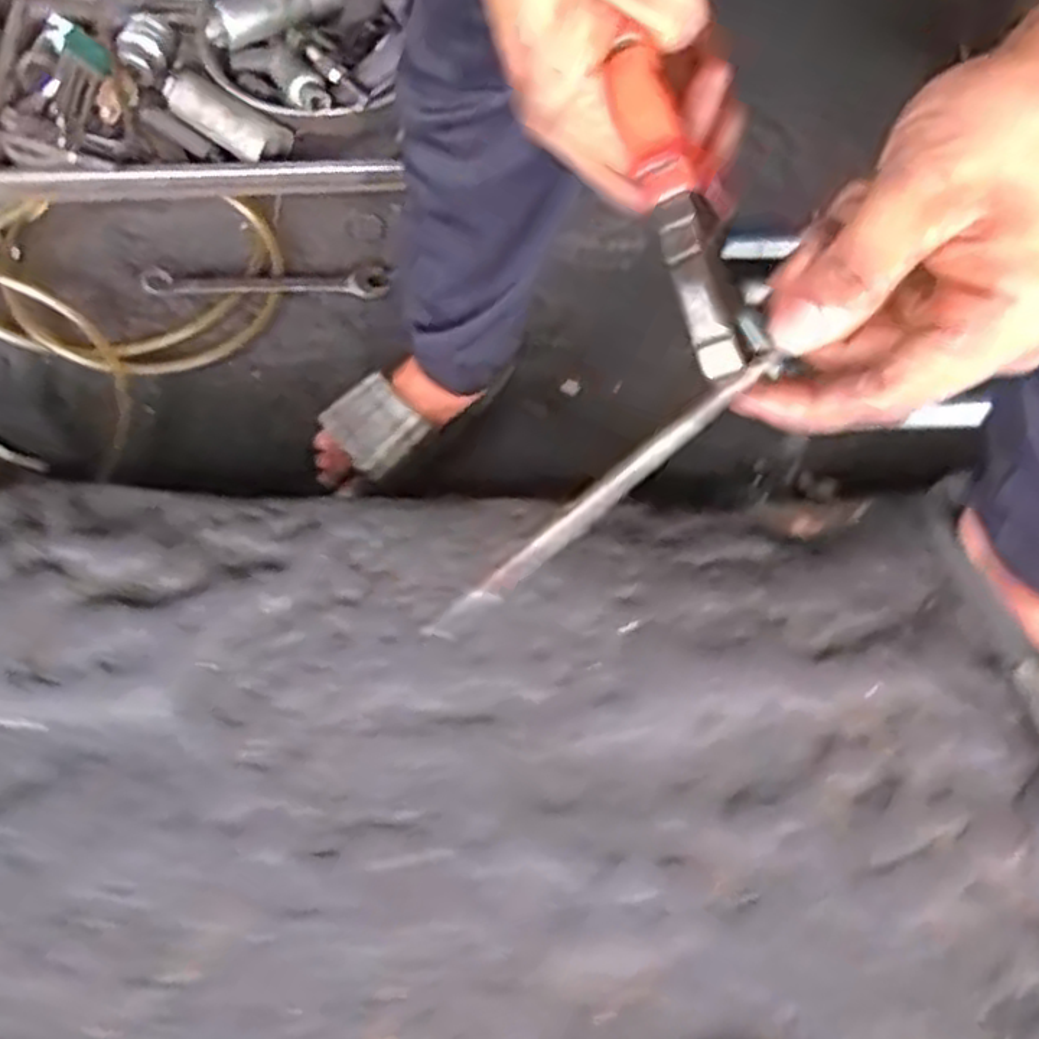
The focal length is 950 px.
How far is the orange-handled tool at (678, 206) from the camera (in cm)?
30.8
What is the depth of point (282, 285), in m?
1.041
